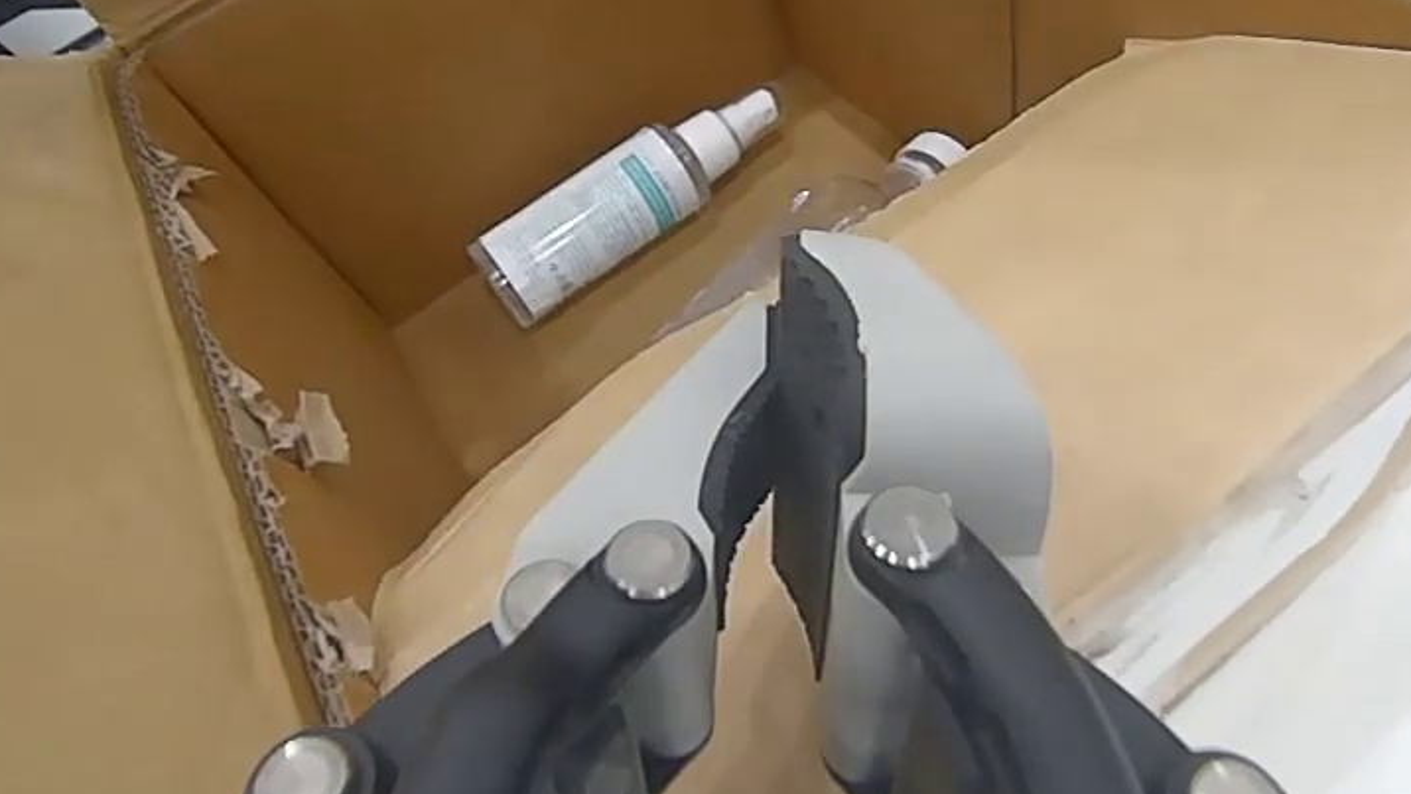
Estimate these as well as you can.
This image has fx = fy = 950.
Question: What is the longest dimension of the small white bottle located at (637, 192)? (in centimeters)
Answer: 13.7 centimeters

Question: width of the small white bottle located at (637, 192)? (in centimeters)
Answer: 3.9 centimeters

